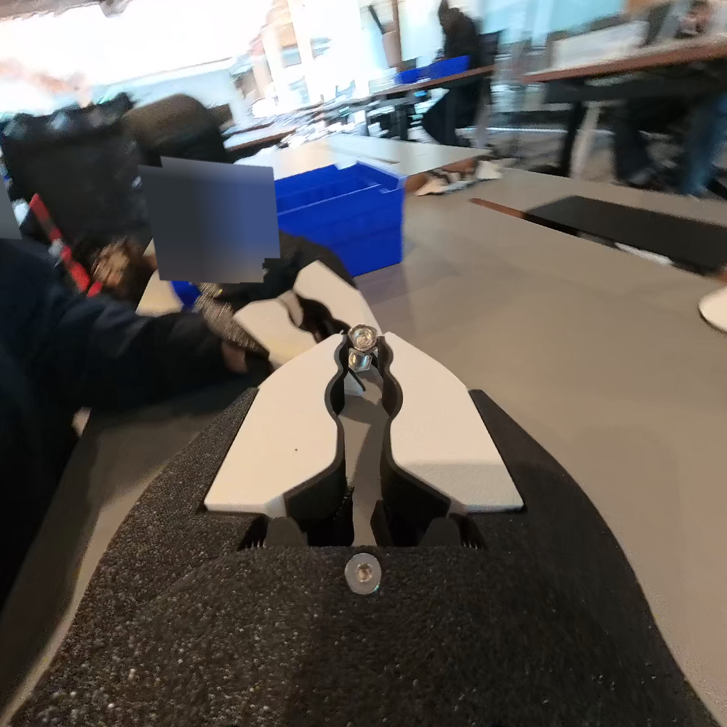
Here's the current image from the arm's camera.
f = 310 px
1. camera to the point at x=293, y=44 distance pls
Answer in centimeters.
486.0 cm
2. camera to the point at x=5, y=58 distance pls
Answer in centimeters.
387.2 cm
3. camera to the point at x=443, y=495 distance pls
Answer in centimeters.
6.4 cm
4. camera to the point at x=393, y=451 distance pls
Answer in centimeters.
7.3 cm
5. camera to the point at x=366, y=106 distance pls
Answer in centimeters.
363.1 cm
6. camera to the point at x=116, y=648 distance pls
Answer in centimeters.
4.1 cm
